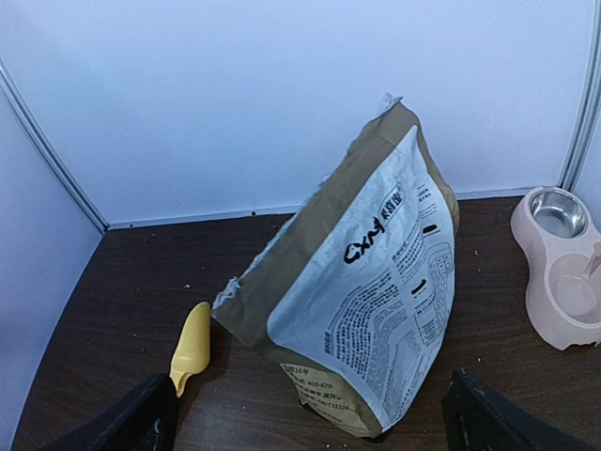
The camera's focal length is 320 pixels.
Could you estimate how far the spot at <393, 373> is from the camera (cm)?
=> Around 27.4 cm
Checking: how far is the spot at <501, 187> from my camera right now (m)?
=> Around 0.570 m
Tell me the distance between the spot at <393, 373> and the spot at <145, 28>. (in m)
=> Around 0.612 m
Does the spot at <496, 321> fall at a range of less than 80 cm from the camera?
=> Yep
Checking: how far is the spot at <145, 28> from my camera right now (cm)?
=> Around 42.5 cm
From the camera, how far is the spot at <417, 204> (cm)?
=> Around 27.2 cm
